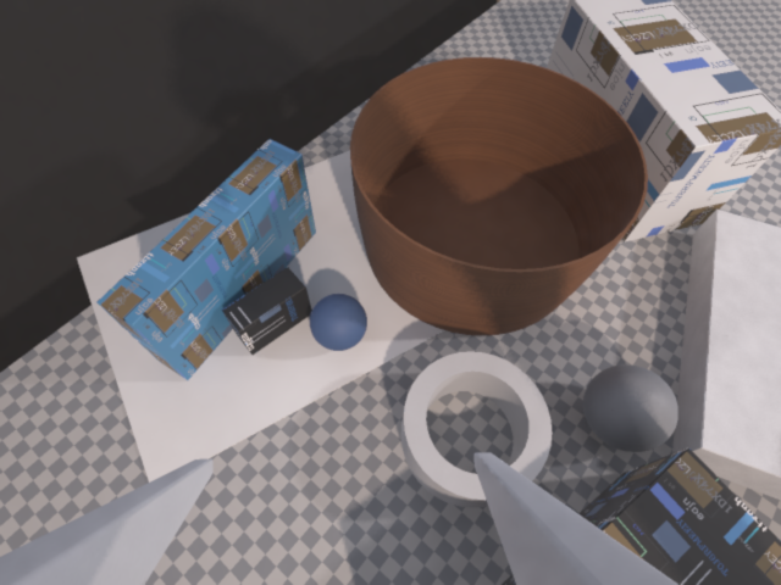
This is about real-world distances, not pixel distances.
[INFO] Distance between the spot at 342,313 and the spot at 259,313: 0.067 m
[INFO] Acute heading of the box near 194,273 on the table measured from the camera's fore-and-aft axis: 29 degrees
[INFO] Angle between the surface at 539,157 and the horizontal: 83 degrees
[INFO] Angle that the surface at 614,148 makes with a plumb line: 2 degrees
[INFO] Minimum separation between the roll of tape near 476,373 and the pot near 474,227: 0.030 m
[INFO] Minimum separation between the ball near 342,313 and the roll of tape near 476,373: 0.062 m
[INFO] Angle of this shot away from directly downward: 30 degrees
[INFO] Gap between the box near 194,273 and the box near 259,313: 0.006 m
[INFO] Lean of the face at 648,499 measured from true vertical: 89 degrees
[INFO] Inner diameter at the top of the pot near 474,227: 0.232 m
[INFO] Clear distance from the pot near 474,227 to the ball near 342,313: 0.031 m
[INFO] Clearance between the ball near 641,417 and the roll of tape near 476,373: 0.036 m
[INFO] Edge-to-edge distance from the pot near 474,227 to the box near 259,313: 0.063 m
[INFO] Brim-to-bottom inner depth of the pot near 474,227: 0.117 m
